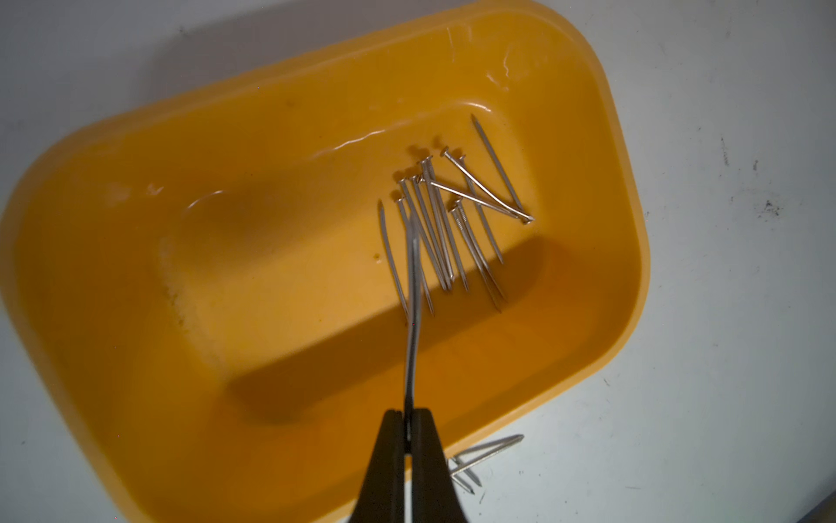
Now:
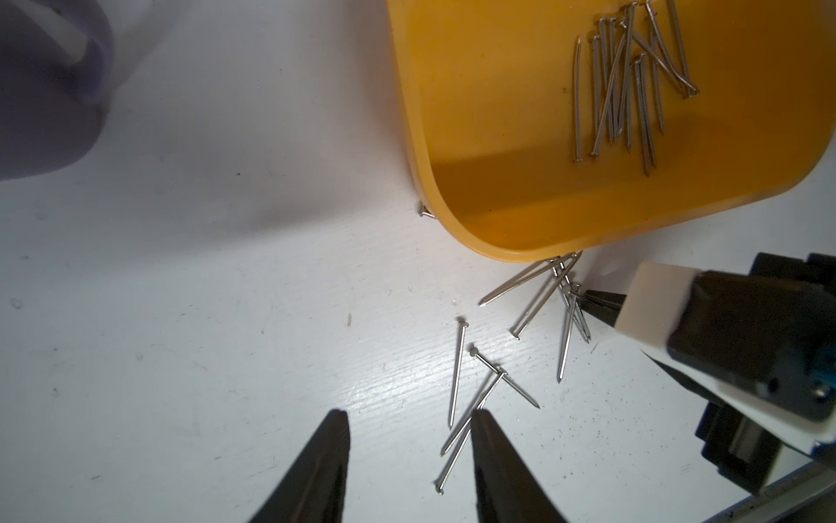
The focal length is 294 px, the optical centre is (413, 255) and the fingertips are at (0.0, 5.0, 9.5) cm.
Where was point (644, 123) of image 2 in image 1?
[479, 262]
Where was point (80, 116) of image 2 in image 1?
out of view
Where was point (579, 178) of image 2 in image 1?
[420, 337]
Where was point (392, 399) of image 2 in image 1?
out of view
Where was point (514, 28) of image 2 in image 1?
[302, 215]
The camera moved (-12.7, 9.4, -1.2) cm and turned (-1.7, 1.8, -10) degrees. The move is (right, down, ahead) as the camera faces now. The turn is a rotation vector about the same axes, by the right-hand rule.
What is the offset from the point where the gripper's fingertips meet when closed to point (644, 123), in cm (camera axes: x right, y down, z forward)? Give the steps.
Match in image 1: (479, 262)
Lens distortion: small
Corrected for the turn = (479, 262) rotated by (1.7, -1.8, 10) degrees = (468, 264)
Parallax in x = 468 − 644 = -176 px
Pixels from centre = 468 − 413 = 55 px
Depth = (focal length × move right − pixels from centre × move ahead) ÷ parallax = (294 × (-12.7) − 55 × (-1.2)) ÷ (-176) = (-3733.8 − (-66)) ÷ (-176) = -3667.8 ÷ (-176) = 20.8 cm
Right of the camera ≈ 16.4 cm
Down from the camera ≈ -8.8 cm
Offset = (right, down, depth) − fingertips = (16.4, -8.8, 20.8) − (0.0, 5.0, 9.5) = (16.4, -13.8, 11.3) cm
Between the fingers? no
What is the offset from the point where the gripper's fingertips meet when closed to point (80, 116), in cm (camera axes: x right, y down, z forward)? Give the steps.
Match in image 1: out of view, so can't triangulate
Depth ≈ 13.2 cm
Right of the camera ≈ -15.0 cm
Down from the camera ≈ -5.9 cm
Offset = (right, down, depth) − fingertips = (-15.0, -5.9, 13.2) − (0.0, 5.0, 9.5) = (-15.0, -10.9, 3.7) cm
Between the fingers? no
